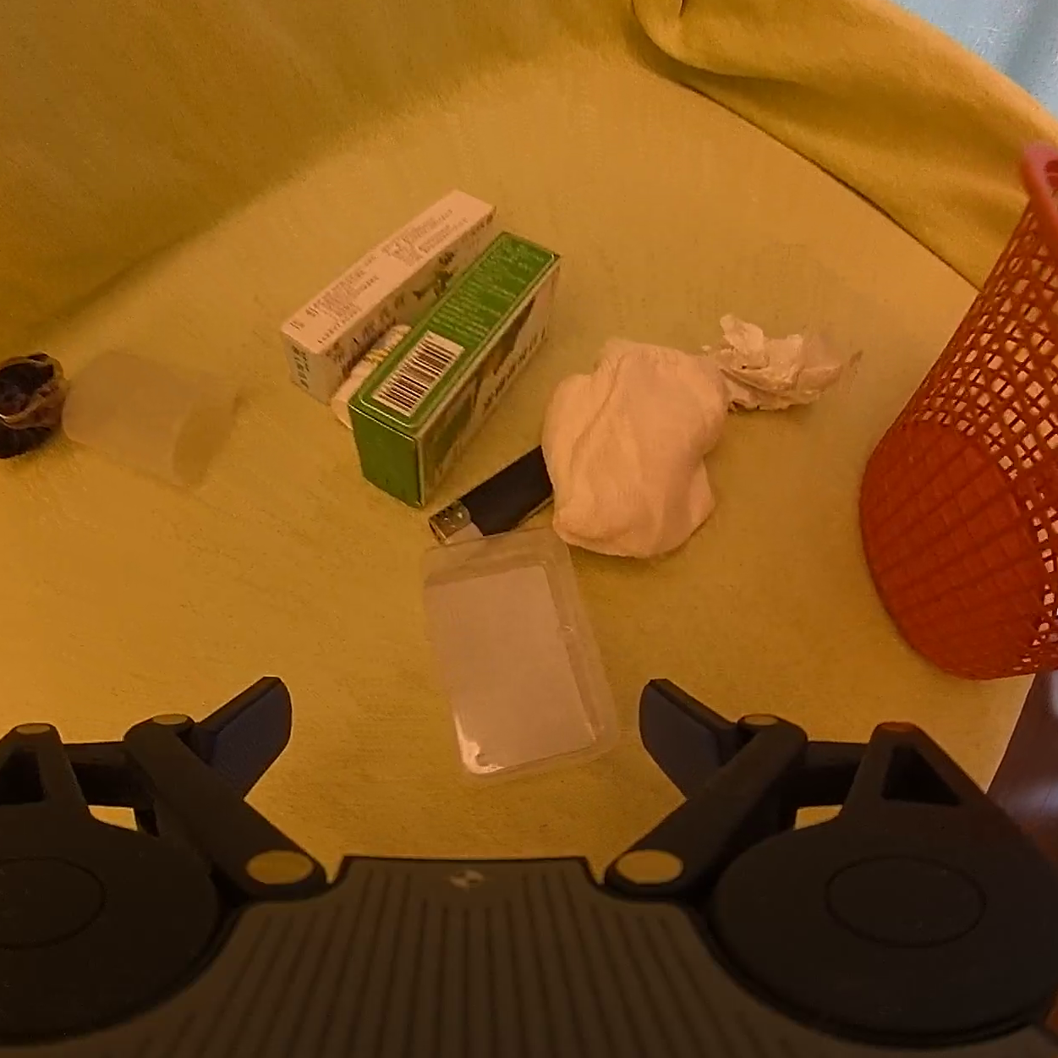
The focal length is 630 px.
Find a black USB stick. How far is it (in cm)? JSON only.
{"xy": [496, 506], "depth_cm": 25.0}
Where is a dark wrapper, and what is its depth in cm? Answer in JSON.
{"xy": [14, 404], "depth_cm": 22.9}
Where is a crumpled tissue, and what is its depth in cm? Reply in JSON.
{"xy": [775, 362], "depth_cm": 25.0}
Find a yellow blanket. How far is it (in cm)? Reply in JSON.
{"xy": [61, 546], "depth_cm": 24.6}
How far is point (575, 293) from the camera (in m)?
0.31
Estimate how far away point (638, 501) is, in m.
0.22
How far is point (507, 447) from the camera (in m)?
0.27
